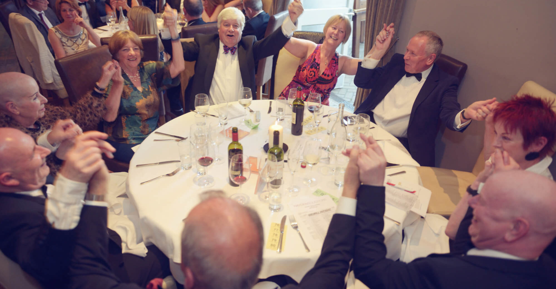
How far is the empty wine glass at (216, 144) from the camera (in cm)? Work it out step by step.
Edges: (216, 125), (216, 163)
Actual size parallel to the image plane ≈ 25.9 cm
Apparent size = 163 - 125 = 38 px
Focal length ≈ 300 px
Distance = focal length × actual size / apparent size = 300 × 25.9 / 38 = 204.5 cm
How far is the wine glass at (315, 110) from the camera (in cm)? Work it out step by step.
Edges: (311, 92), (318, 130)
Actual size parallel to the image plane ≈ 31.3 cm
Apparent size = √((318 - 311)² + (130 - 92)²) = 39 px
Distance = focal length × actual size / apparent size = 300 × 31.3 / 39 = 240.8 cm
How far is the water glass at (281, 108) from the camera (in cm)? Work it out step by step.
Edges: (281, 96), (281, 120)
Actual size parallel to the image plane ≈ 19.0 cm
Apparent size = 120 - 96 = 24 px
Distance = focal length × actual size / apparent size = 300 × 19.0 / 24 = 237.5 cm
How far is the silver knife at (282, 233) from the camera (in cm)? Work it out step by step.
Edges: (283, 215), (279, 252)
Actual size parallel to the image plane ≈ 16.9 cm
Apparent size = √((283 - 279)² + (252 - 215)²) = 37 px
Distance = focal length × actual size / apparent size = 300 × 16.9 / 37 = 137.0 cm
